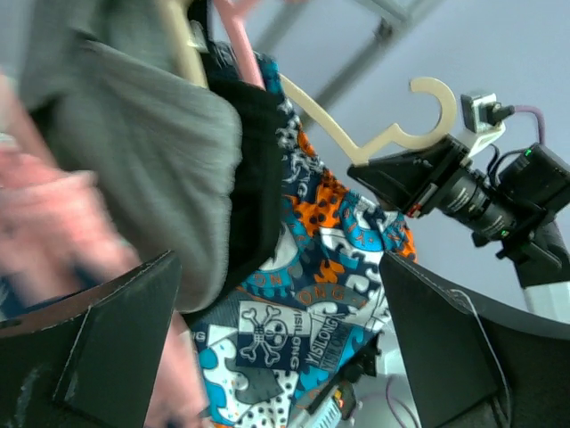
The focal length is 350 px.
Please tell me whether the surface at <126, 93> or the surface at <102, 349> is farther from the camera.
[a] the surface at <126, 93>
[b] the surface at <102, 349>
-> a
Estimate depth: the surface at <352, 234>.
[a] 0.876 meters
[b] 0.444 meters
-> b
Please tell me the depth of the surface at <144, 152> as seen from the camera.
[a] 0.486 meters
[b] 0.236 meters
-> b
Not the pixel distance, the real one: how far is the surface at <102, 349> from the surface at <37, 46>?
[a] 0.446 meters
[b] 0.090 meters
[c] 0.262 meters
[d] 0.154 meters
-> c
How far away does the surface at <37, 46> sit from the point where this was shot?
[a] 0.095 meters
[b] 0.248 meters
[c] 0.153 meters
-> b
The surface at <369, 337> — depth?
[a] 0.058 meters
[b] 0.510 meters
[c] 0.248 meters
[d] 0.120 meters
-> b
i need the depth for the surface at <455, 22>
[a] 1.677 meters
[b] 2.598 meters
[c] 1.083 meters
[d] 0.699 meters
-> d
